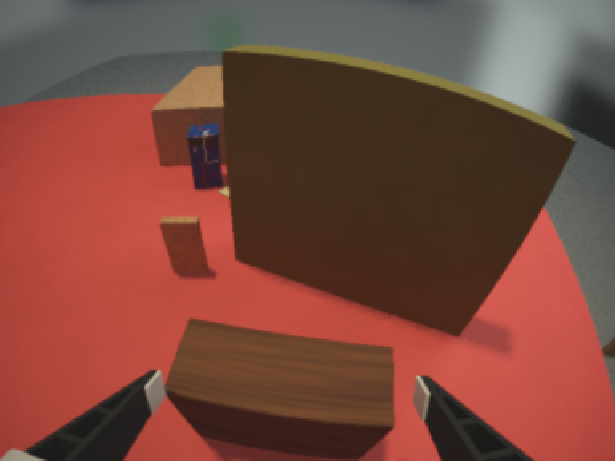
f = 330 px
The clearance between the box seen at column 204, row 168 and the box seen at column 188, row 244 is 12.9 centimeters.
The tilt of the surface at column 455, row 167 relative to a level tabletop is 90°.
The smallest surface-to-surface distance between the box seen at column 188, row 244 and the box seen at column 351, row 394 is 10.7 centimeters.
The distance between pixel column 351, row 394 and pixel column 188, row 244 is 19.0 centimeters.
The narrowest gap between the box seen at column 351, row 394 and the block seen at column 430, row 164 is 8.7 centimeters.
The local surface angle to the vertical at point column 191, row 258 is 0°.
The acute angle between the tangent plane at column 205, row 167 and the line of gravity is 0°.
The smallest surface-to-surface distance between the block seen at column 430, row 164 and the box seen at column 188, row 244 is 2.7 centimeters.
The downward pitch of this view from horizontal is 40°.
